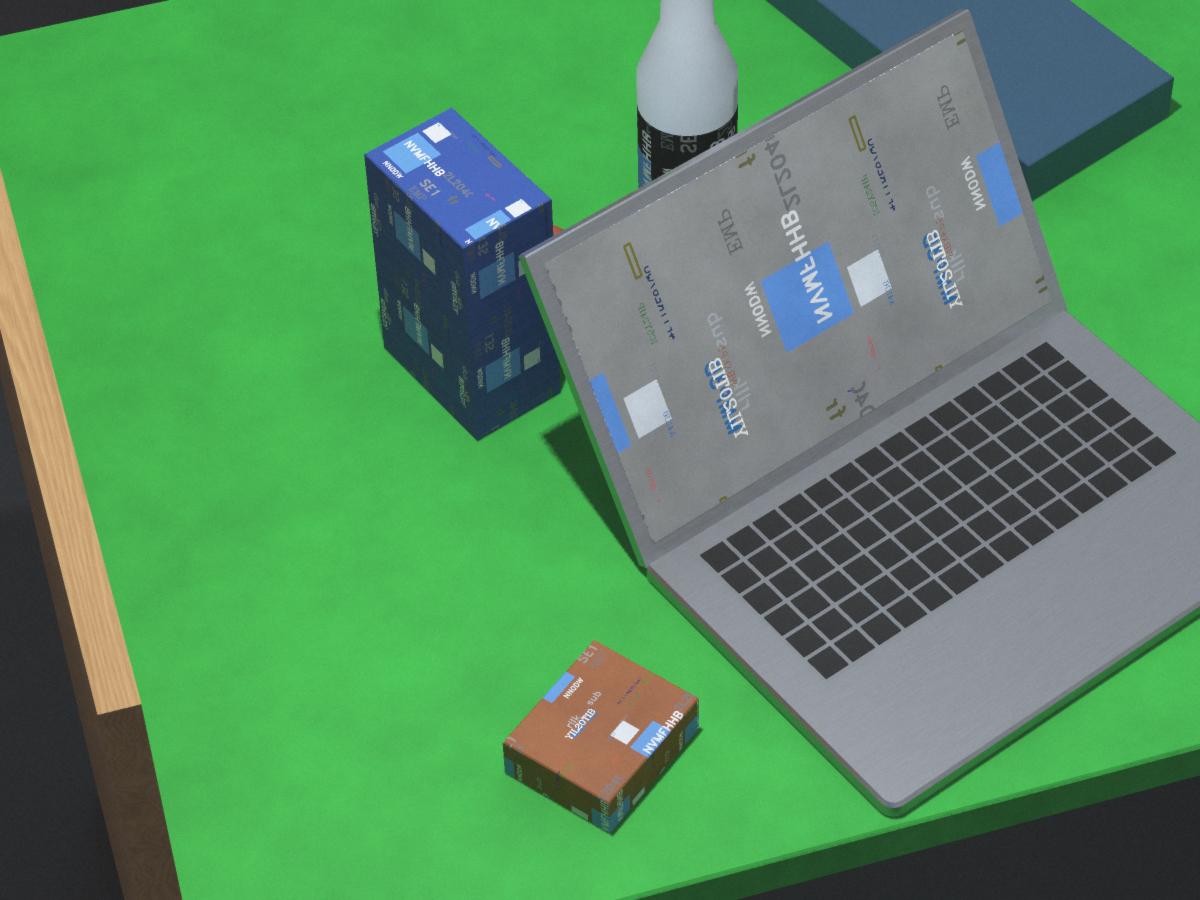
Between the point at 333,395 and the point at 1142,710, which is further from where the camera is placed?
the point at 333,395

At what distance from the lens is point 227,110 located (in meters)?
2.163

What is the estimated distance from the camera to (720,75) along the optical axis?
1.954m

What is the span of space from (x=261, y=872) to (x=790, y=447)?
1.301 ft

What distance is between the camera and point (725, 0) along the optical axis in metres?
2.221

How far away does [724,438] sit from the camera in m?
1.906

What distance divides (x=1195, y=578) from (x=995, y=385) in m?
0.178

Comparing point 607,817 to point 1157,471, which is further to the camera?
point 1157,471

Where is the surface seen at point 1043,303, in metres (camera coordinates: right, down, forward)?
(0.265, -0.088, 2.006)

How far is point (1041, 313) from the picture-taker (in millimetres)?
2008

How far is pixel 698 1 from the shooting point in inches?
75.42

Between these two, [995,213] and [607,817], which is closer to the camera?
[607,817]

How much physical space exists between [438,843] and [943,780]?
10.72 inches

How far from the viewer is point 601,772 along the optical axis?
1781 mm

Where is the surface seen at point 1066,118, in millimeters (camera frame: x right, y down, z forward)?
(291, -206, 2090)

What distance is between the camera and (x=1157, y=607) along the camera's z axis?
6.125ft

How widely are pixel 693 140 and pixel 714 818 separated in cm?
42.0
